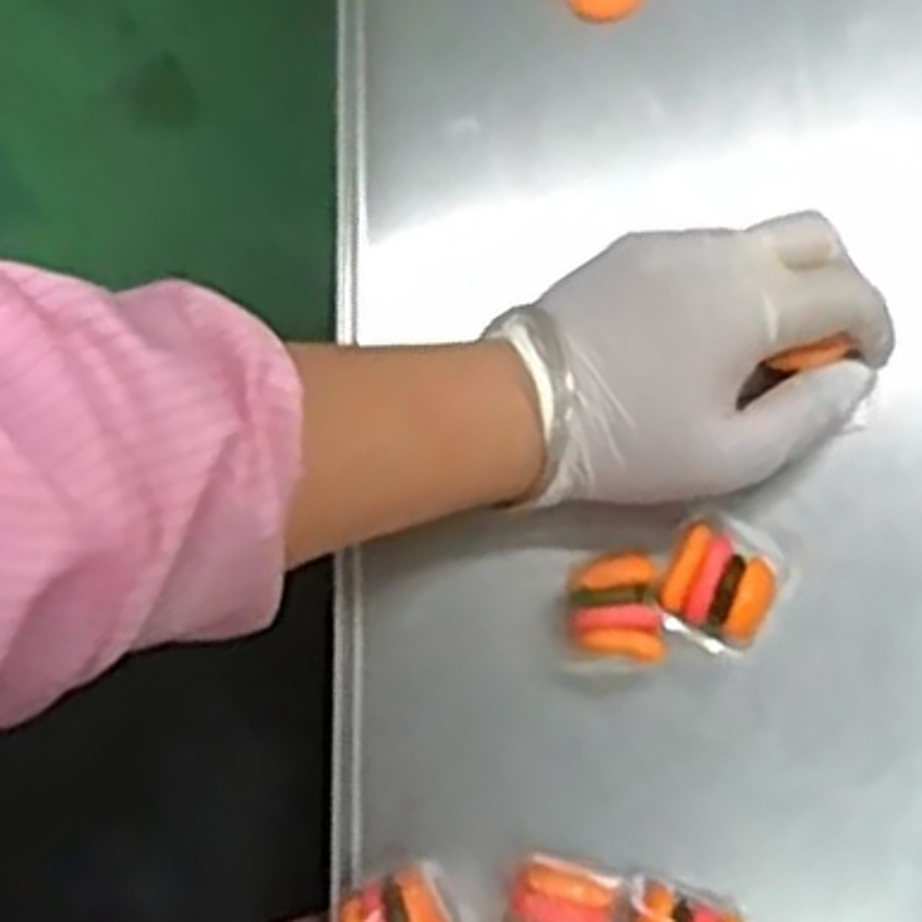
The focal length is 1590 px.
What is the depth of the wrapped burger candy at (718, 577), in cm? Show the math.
Edge pixels: (735, 530), (694, 638)
True span ≈ 3.7 cm
Span in the image = sqrt((735 - 694)^2 + (638 - 530)^2) = 116 px
Depth = focal length * true span / span in the image = 1590 * 3.7 / 116 = 50.7 cm
